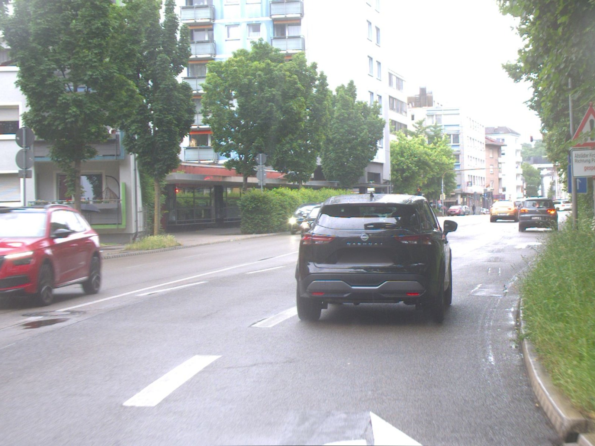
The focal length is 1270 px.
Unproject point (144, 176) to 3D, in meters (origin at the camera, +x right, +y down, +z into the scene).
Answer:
(-6.36, -1.94, 53.16)

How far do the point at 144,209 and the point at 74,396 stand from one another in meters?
43.3

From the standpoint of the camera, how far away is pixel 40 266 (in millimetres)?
19139

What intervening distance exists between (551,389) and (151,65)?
41.9 metres

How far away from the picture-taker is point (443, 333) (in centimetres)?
1452

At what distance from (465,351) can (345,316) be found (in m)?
3.88

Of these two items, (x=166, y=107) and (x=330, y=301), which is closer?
(x=330, y=301)

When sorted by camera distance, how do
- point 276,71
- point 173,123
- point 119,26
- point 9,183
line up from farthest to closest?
point 276,71 → point 9,183 → point 173,123 → point 119,26

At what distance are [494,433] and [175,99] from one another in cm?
4072

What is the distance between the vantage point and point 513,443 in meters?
7.97

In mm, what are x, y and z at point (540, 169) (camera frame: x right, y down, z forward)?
(4321, -940, 22571)

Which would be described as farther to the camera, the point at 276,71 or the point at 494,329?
the point at 276,71

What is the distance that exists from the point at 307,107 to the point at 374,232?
173ft

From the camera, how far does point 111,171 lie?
176 feet

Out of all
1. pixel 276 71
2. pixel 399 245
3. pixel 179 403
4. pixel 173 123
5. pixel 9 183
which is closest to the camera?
pixel 179 403

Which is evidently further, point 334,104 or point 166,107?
point 334,104

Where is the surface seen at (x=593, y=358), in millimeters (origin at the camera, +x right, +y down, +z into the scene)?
(2061, 934, 8834)

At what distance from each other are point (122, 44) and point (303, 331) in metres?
28.8

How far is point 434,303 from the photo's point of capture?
14.7 metres

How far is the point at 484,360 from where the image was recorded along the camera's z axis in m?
12.1

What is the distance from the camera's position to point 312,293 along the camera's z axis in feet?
48.7

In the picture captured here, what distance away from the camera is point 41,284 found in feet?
63.0

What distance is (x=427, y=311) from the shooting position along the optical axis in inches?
582
